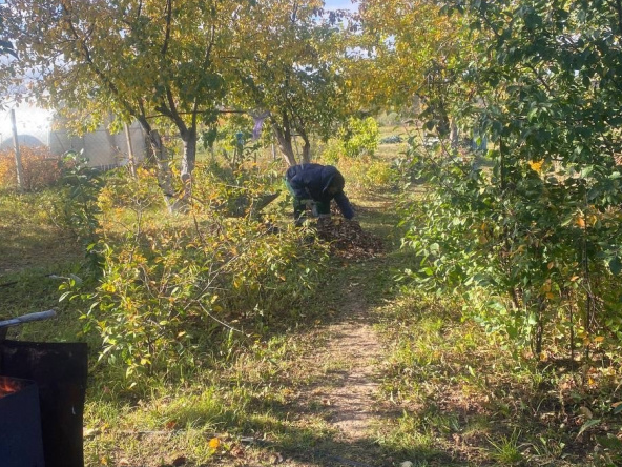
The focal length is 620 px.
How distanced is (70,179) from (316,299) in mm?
3714

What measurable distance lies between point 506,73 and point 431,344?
1933 millimetres

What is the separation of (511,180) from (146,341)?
2.50m

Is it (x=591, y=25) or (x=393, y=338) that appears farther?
(x=393, y=338)

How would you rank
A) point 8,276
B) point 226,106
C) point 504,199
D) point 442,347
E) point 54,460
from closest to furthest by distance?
point 54,460 → point 504,199 → point 442,347 → point 8,276 → point 226,106

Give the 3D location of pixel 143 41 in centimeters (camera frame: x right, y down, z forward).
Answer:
(-187, -214, 696)

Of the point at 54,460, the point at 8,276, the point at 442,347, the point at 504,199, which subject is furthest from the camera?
the point at 8,276

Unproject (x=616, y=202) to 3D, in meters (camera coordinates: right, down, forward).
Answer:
(1.45, -0.15, 2.97)

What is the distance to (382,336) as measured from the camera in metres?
4.77

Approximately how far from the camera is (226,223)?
4958 millimetres

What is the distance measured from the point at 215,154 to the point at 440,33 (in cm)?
311

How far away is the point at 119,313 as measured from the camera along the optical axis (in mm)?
4012

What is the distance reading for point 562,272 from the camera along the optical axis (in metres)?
3.44

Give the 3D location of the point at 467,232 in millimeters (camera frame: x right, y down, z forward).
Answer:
(934, -3, 3745)

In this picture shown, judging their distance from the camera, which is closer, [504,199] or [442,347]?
[504,199]

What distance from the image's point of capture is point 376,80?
390 inches

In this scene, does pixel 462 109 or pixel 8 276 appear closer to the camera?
pixel 462 109

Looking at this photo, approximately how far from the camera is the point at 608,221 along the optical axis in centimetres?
306

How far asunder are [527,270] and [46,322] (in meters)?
4.12

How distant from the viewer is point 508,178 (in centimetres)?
343

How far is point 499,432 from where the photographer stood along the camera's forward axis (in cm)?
324

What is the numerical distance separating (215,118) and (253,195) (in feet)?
10.3

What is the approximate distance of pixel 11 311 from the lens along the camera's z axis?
5887mm
